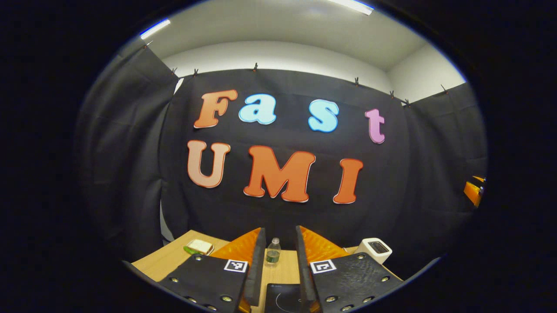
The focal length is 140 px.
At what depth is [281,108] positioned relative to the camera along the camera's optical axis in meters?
0.703

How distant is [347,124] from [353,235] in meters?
0.777

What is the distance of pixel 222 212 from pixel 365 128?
0.989 m

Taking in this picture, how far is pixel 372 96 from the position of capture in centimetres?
68.3

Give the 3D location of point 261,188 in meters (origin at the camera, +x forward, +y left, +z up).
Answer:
(0.681, 0.083, -0.173)

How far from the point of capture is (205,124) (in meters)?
0.736

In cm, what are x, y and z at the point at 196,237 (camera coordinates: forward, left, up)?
(58.4, 47.9, -52.6)

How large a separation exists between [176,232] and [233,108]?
1111 millimetres

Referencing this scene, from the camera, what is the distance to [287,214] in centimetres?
69.7

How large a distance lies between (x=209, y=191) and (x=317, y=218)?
633 millimetres

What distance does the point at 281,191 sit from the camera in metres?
0.688

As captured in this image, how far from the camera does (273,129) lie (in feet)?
2.271

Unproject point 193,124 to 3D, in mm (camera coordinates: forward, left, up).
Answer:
(741, 531, 248)

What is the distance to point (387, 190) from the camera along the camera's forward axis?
2.167 feet

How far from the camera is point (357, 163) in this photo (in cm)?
66.5

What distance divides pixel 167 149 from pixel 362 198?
131.9 centimetres

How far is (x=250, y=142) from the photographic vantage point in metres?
0.697

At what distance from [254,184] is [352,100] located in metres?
0.787
